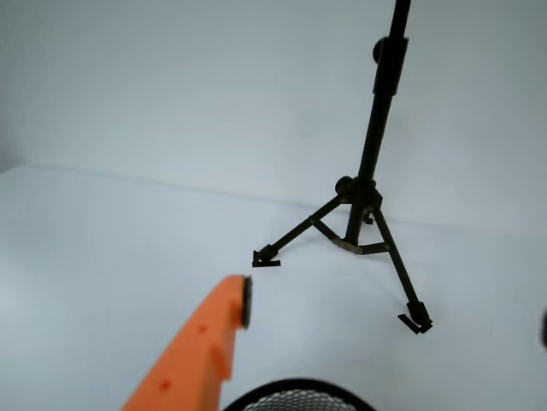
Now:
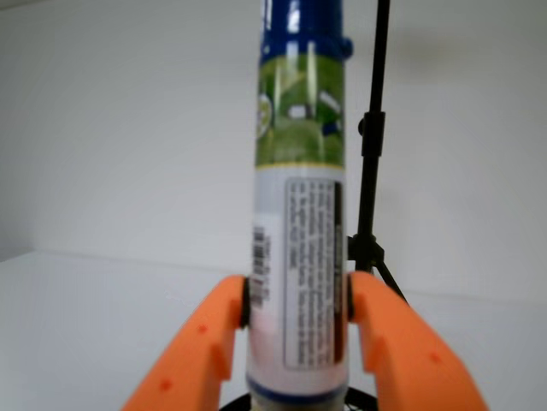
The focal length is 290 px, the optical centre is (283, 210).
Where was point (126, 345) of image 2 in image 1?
[135, 270]
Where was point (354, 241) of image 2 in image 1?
[353, 186]
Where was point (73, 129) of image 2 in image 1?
[33, 26]
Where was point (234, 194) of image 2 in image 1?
[227, 112]
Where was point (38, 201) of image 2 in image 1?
[14, 111]
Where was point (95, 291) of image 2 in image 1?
[95, 212]
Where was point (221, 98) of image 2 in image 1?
out of view
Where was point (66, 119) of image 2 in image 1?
[23, 13]
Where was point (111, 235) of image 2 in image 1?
[100, 150]
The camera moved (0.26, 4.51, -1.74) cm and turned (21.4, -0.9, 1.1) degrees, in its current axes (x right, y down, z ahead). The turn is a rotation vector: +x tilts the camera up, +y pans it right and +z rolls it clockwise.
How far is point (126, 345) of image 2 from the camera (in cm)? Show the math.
Same point in image 1: (135, 270)
Lens distortion: small
Without the rotation = (135, 270) rotated by (-21.4, 0.9, -1.1) degrees = (119, 401)
Shift in y = 401 - 345 = 56 px
Pixels from centre = 401 - 210 = 191 px
Depth = (focal length · move down - pixels from centre · move ahead) / shift = (290 · 4.51 - 191 · (-1.74)) / 56 = (1307.9 - (-332.34)) / 56 = 1640.24 / 56 = 29.3 cm
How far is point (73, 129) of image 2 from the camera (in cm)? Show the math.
Same point in image 1: (33, 26)
Lens distortion: too large to triangulate
Estimated depth ≈ 46.5 cm
